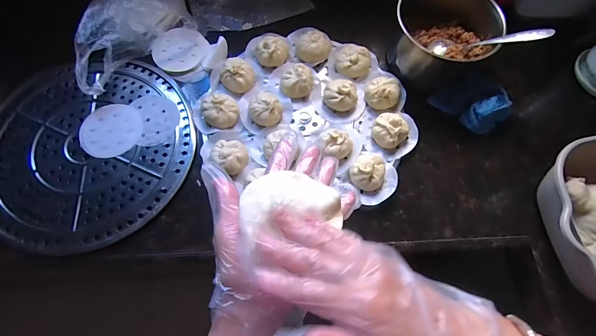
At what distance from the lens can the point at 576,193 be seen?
1.441 feet

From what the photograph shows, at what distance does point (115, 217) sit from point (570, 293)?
2.244 feet

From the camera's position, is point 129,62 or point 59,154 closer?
point 59,154

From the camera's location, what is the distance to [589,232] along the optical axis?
1.446 ft

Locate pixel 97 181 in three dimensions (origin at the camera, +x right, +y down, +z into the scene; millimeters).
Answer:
(-323, 22, 501)

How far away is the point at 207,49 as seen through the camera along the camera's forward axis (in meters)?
0.60

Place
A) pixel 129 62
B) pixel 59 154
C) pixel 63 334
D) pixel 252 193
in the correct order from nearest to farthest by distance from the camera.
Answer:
pixel 252 193
pixel 59 154
pixel 129 62
pixel 63 334

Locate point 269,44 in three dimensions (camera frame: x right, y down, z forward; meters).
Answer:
(-0.052, -0.223, 0.562)

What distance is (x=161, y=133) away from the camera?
533mm

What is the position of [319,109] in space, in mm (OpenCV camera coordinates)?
(38, -105, 559)

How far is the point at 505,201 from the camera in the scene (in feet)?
1.67

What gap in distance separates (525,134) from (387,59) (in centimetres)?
28.5

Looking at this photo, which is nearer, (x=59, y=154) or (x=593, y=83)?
(x=59, y=154)

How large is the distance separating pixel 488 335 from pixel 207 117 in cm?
46.9

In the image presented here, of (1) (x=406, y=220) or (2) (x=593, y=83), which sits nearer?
(1) (x=406, y=220)

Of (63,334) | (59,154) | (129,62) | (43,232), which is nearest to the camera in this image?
(43,232)

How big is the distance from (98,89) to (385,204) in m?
0.52

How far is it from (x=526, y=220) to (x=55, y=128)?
0.80 metres

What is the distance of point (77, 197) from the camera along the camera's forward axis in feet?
1.61

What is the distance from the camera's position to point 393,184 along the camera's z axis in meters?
0.49

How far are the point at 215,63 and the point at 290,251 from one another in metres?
0.45

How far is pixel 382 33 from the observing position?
25.12 inches

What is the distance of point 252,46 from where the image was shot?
1.936ft
